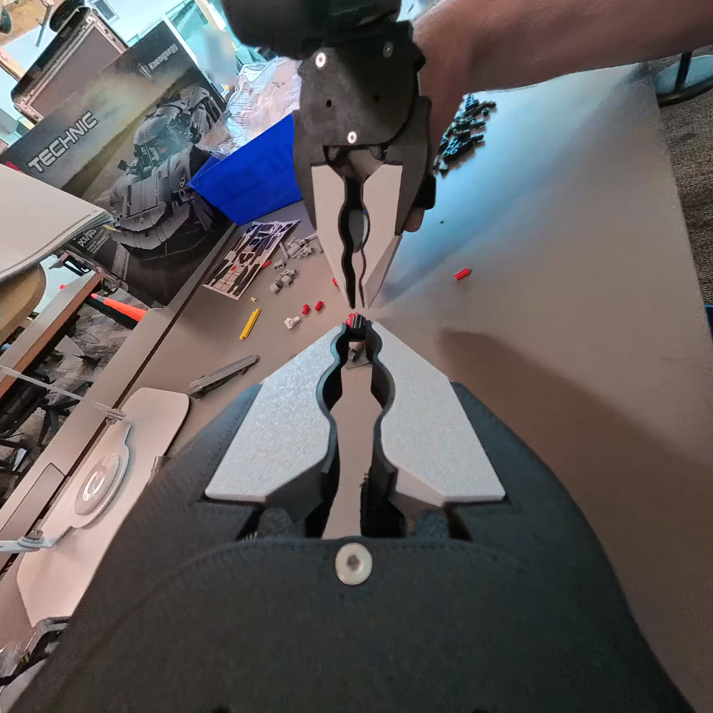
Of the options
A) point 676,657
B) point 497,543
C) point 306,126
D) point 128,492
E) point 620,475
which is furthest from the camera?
point 128,492

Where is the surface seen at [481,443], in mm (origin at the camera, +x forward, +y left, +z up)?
(75, -31, -22)

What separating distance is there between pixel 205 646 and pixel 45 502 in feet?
1.77

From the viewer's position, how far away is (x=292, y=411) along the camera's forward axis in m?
0.08

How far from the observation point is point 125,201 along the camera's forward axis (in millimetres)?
490

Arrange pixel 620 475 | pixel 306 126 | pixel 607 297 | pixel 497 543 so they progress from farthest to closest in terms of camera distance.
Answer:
1. pixel 306 126
2. pixel 607 297
3. pixel 620 475
4. pixel 497 543

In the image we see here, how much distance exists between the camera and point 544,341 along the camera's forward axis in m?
0.17

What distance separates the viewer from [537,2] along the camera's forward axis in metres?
0.20

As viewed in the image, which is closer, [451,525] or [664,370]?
[451,525]

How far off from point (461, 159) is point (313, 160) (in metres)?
0.18

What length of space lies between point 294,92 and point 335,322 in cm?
42.3

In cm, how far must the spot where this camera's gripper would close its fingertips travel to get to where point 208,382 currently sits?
22.5

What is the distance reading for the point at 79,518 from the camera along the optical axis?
1.009 feet

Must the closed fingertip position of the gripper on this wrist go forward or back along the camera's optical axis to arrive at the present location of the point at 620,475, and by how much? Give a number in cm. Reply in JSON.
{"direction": "back", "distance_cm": 2.8}

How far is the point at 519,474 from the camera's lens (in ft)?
0.22

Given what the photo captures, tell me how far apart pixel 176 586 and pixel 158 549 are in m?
0.01

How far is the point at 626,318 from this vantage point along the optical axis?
15.3 centimetres

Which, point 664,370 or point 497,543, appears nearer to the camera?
point 497,543

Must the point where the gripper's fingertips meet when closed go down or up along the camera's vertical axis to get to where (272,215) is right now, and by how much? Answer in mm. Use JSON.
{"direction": "up", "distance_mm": 230}

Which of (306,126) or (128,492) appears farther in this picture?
(128,492)

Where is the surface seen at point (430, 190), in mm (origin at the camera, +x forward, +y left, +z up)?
(211, -52, 117)

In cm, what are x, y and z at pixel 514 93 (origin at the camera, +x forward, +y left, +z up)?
(32.1, -17.0, 28.3)

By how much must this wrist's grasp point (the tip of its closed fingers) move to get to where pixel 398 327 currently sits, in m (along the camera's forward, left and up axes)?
(0.080, -0.032, 0.007)

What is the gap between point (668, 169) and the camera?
0.18 metres

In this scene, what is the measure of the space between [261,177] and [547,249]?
1.417 feet

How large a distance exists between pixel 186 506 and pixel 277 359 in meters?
0.23

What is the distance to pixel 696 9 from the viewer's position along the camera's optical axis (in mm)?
194
